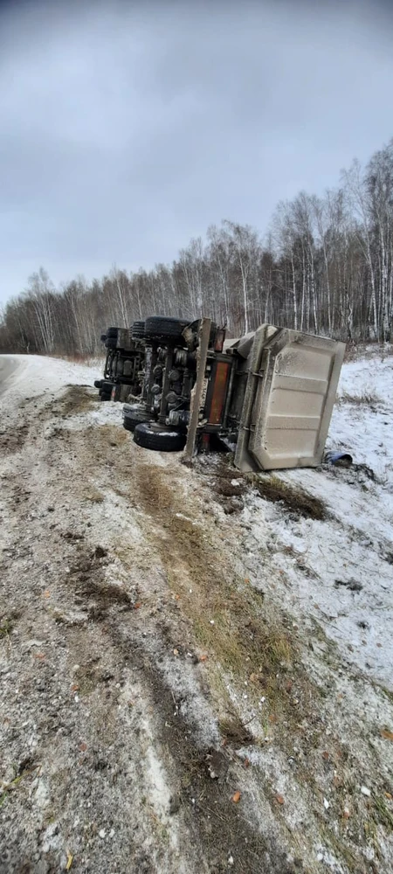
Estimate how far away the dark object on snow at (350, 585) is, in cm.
256.6
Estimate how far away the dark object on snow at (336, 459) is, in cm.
473.8
